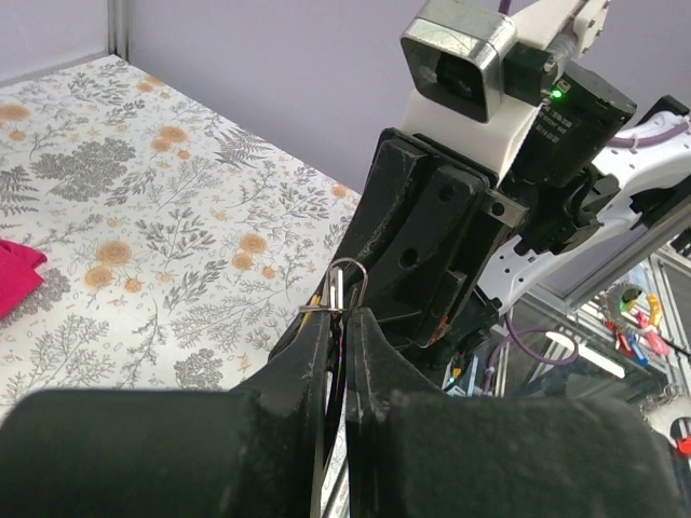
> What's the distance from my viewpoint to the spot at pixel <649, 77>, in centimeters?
Approximately 56.8 centimeters.
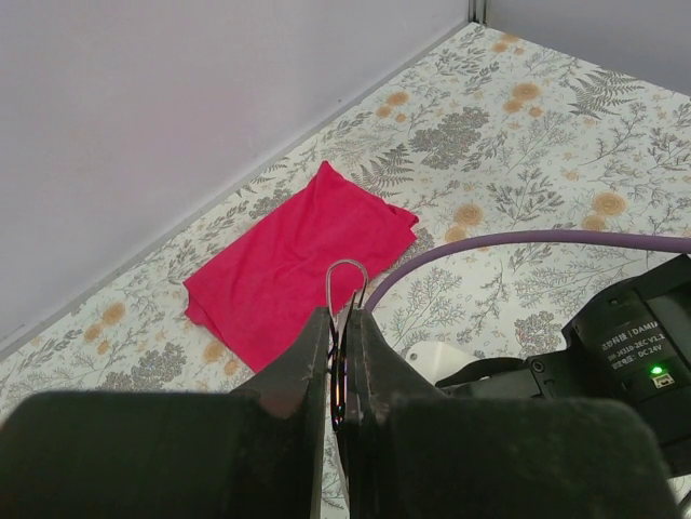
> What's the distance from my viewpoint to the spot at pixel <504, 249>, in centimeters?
Approximately 55.7 centimeters.
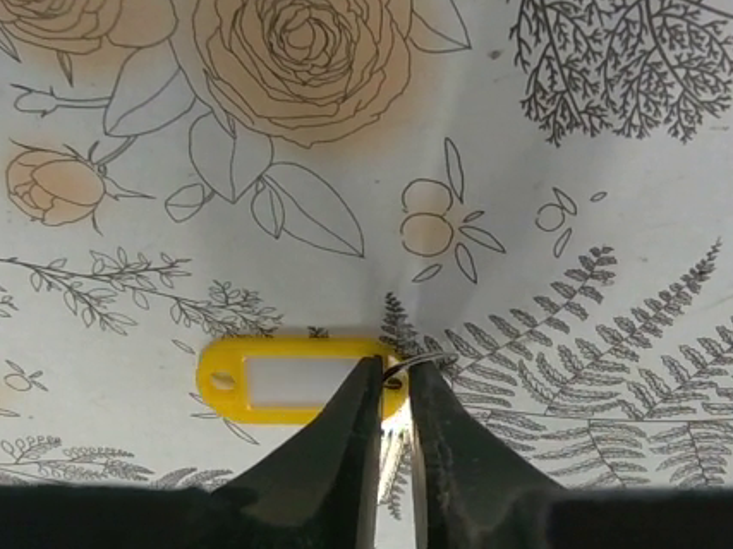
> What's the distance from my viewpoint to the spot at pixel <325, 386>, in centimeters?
Approximately 15.6 centimeters.
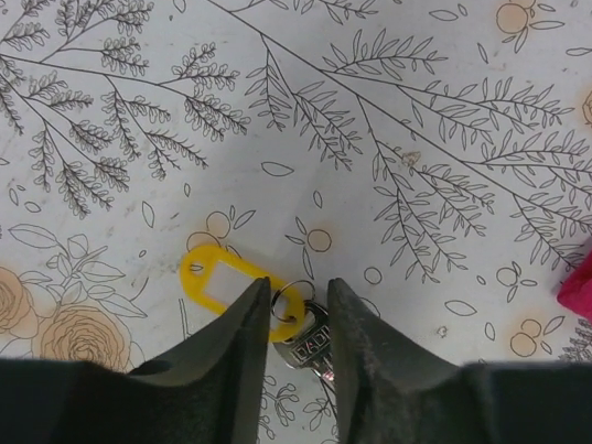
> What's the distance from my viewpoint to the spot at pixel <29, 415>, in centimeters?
Approximately 3.2 centimeters.
